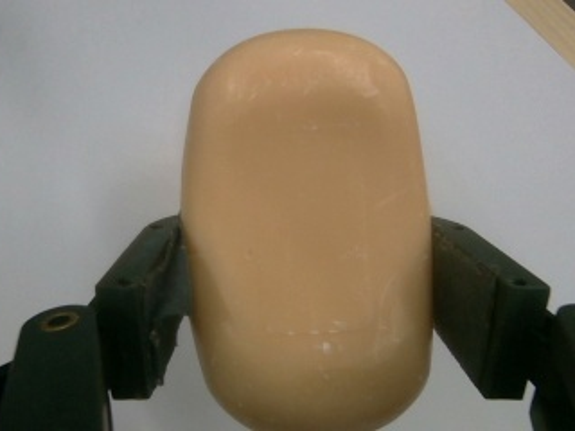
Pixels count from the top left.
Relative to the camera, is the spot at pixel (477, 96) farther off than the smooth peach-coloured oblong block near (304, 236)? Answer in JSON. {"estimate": true}
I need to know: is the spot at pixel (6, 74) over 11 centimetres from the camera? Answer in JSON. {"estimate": true}
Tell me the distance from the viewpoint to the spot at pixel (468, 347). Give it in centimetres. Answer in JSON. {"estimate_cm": 7.9}
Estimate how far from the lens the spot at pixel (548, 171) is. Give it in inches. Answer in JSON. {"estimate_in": 10.3}
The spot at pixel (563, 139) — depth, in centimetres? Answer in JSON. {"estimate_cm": 27.4}
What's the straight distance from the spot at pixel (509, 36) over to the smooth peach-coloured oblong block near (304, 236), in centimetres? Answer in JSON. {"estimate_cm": 31.3}
